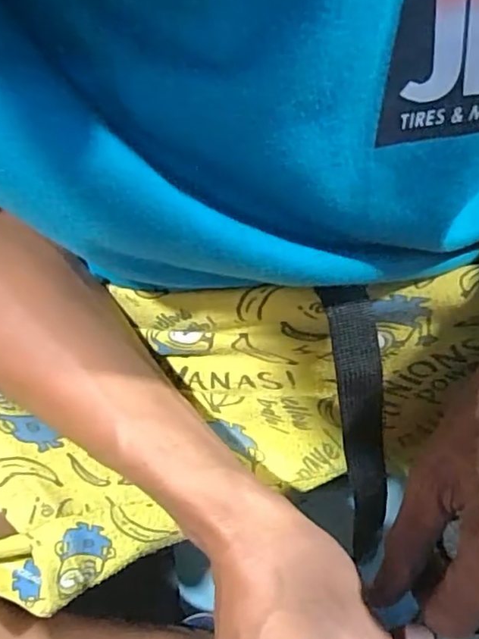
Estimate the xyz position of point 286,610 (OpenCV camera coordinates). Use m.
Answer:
(0.018, 0.114, 0.212)

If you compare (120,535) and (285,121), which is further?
(120,535)

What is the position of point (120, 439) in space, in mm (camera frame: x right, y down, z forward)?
(-52, 54, 254)

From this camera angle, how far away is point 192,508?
0.791 ft

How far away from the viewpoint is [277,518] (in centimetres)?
23.3

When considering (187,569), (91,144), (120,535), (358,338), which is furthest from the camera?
(187,569)

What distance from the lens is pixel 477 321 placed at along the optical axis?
10.47 inches

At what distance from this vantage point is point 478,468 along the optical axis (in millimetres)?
200

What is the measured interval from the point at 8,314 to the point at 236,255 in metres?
0.119

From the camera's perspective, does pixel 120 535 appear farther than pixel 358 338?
Yes

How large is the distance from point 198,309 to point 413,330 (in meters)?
0.105

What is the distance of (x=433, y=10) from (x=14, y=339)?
21.0 cm

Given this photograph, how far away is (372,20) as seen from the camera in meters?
0.177

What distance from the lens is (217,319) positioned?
29.3 cm

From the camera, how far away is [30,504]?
0.284 m

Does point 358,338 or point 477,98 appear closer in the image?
point 477,98

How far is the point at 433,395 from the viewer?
0.272 metres

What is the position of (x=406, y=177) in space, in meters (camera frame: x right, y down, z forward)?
(0.061, -0.050, 0.216)

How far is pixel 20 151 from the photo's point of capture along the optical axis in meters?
0.182

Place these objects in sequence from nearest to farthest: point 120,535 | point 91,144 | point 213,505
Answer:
point 91,144 < point 213,505 < point 120,535

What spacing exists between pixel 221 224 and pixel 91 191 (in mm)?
45

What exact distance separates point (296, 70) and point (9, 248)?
0.577 feet
